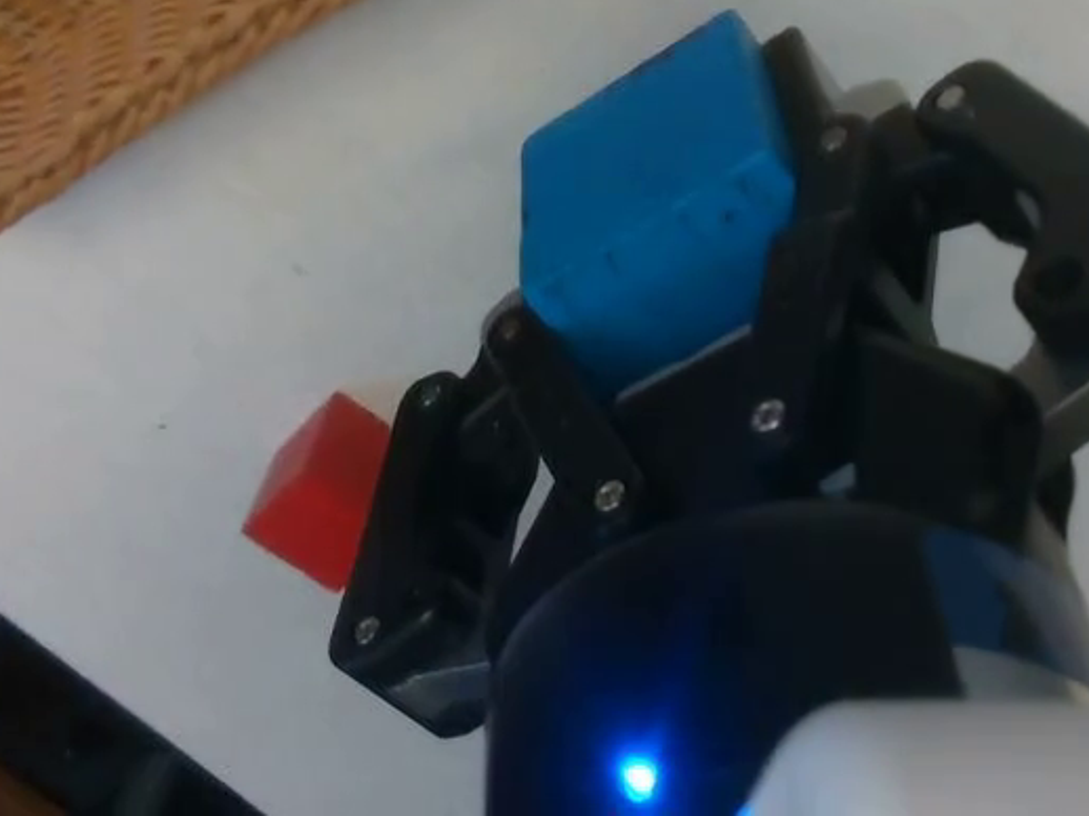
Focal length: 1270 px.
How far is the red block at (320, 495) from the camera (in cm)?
50.5
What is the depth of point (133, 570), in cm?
61.4
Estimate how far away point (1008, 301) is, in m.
0.443
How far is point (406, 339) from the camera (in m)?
0.499
